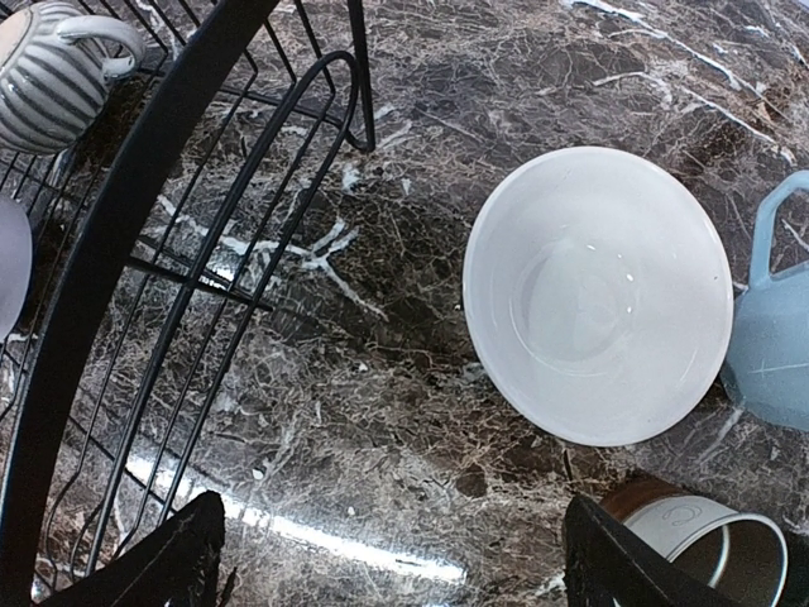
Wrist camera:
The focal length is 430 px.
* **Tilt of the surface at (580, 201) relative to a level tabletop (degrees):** 42°
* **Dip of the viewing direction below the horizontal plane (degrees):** 82°
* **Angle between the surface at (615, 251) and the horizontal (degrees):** 69°
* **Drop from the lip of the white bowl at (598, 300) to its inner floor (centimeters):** 5.0 centimetres
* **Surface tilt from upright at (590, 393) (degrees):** 21°
